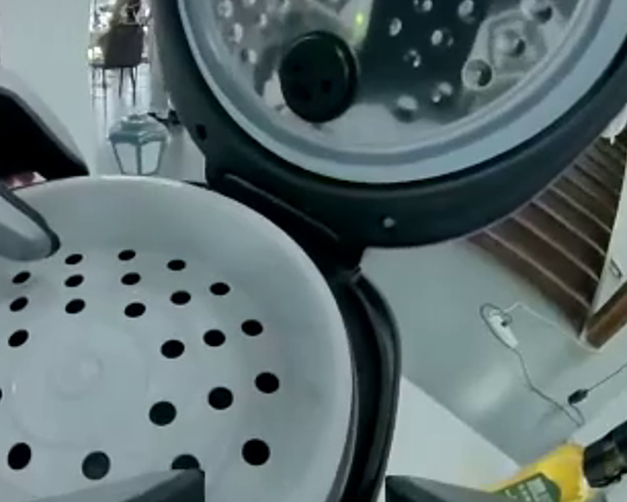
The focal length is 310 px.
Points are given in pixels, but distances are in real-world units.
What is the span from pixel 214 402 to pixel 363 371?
66 millimetres

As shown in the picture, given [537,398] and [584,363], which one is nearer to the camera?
[537,398]

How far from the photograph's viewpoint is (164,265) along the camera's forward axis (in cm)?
14.6

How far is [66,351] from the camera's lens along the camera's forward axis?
4.30 inches

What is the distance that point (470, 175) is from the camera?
12.6 centimetres

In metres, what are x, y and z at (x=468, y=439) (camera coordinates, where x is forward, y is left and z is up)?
(0.319, -0.201, -0.227)

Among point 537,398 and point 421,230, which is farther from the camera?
point 537,398

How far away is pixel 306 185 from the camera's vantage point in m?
0.178

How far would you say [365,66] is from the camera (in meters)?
0.144

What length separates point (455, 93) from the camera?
0.410 ft

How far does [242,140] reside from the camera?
0.191 meters

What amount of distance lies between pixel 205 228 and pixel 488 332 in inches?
64.48

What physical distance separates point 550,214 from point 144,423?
2.849m

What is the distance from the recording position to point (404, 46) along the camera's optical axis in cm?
13.0

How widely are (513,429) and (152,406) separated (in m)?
1.434

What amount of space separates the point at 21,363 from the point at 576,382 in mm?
2109

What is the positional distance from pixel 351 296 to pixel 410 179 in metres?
0.068

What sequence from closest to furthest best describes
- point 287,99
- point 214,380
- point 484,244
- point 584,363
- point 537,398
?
point 214,380, point 287,99, point 537,398, point 584,363, point 484,244

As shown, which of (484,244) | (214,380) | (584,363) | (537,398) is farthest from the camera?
(484,244)

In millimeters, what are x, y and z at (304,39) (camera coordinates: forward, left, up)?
(153, 4, 111)

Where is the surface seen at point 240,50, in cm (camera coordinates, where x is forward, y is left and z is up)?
(17.6, 4.1, 12.3)

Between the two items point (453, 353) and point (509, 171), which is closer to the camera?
point (509, 171)

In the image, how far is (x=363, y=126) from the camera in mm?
155
